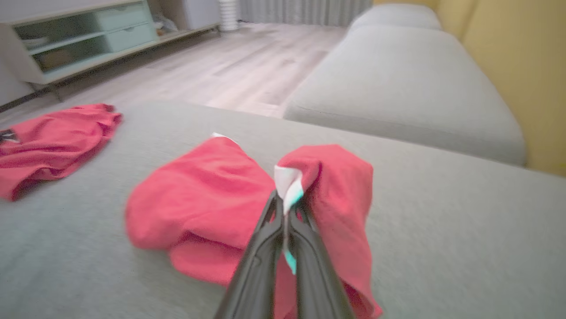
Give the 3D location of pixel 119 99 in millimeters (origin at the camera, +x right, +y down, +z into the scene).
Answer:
(-1111, -528, 1449)

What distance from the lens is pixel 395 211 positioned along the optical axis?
0.806 ft

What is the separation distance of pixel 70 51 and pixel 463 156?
2569 mm

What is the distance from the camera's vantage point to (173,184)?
22.4 centimetres

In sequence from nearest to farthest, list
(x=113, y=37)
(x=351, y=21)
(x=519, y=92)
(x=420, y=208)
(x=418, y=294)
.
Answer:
(x=418, y=294), (x=420, y=208), (x=519, y=92), (x=113, y=37), (x=351, y=21)

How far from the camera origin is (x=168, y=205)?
0.658 ft

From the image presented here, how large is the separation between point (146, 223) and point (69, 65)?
7.178ft

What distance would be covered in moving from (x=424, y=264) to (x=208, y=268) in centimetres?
19.4

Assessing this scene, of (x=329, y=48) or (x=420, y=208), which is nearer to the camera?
(x=420, y=208)

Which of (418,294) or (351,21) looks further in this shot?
(351,21)

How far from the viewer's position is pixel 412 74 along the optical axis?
613 millimetres

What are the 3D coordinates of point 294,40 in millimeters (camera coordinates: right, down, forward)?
(127, -1557, 2456)

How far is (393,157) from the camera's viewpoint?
0.325 metres

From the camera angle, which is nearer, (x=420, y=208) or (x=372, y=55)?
(x=420, y=208)

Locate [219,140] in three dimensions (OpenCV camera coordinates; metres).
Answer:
(-0.086, -0.050, 0.292)

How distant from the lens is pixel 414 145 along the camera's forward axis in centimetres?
35.4

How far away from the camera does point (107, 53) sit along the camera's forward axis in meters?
1.707

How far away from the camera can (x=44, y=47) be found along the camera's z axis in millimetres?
1354

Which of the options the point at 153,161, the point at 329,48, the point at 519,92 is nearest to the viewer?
the point at 153,161

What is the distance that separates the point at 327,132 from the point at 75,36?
88.12 inches

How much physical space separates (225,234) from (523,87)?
31.56 inches

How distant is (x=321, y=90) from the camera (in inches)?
22.79

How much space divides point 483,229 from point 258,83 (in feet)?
5.161
